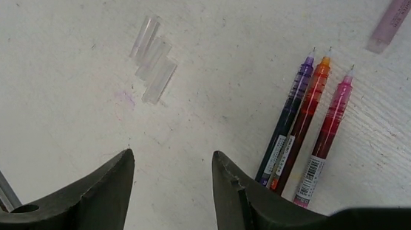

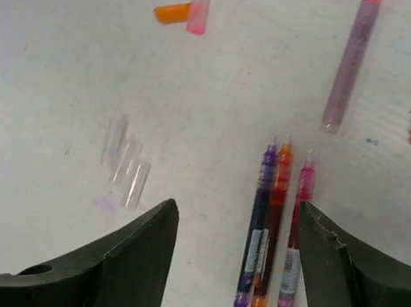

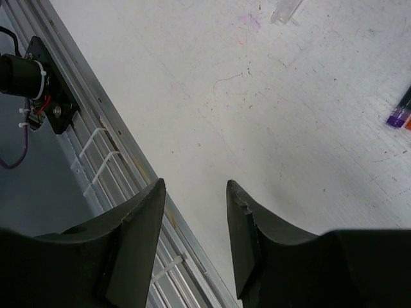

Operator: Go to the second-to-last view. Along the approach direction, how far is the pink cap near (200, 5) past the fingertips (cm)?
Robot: 17.6 centimetres
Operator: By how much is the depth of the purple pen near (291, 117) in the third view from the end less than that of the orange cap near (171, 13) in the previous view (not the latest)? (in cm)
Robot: 6.2 centimetres
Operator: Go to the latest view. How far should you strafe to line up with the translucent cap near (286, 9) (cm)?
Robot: Right: 7.4 centimetres
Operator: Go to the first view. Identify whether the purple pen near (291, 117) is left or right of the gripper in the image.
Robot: Right
